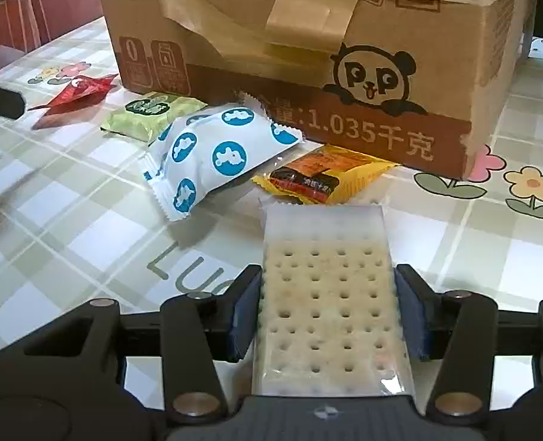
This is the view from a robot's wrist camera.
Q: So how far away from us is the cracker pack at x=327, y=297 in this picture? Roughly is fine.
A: 12 centimeters, roughly.
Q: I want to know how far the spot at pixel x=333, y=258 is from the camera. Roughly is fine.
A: Somewhere near 14 centimeters.
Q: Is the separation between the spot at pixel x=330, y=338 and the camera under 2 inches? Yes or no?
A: no
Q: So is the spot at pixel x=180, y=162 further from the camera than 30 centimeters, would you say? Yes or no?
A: no
